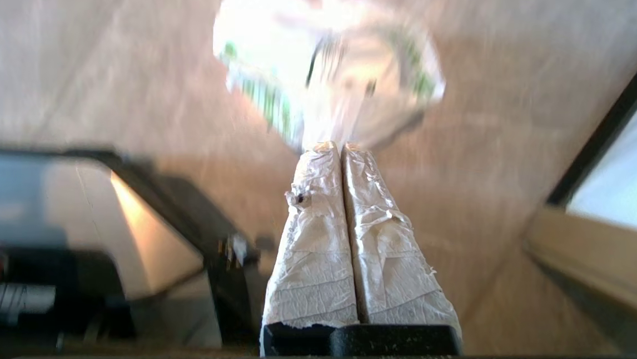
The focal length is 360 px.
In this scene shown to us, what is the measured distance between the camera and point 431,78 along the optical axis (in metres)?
0.477

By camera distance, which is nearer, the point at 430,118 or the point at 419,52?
the point at 419,52

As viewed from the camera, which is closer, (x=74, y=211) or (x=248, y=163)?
(x=74, y=211)

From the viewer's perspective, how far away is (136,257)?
407 millimetres

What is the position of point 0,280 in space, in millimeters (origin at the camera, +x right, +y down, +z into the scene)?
(-363, 115, 396)

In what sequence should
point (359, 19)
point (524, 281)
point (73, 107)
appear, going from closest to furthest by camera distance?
point (359, 19), point (73, 107), point (524, 281)

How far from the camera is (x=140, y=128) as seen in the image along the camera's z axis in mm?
611

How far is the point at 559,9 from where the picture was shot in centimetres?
63.0

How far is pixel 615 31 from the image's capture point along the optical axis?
25.17 inches

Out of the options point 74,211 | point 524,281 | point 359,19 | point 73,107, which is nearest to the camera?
point 74,211

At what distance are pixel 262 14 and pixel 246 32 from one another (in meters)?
0.025

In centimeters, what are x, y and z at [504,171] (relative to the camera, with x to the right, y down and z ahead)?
(33.1, -1.5, 64.8)

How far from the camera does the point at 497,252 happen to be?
665 mm

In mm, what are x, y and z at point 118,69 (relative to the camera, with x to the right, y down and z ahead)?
(-344, -189, 601)

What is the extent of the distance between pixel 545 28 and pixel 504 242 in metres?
0.383

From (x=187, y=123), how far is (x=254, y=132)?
0.385 ft

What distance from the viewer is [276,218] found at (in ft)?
2.085

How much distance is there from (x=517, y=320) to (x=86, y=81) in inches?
34.97

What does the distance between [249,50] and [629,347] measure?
875 mm

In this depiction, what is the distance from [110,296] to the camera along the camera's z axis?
418 millimetres

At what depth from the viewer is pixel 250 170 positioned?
625 mm

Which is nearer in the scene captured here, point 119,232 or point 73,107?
point 119,232

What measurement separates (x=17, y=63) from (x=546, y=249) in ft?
3.144
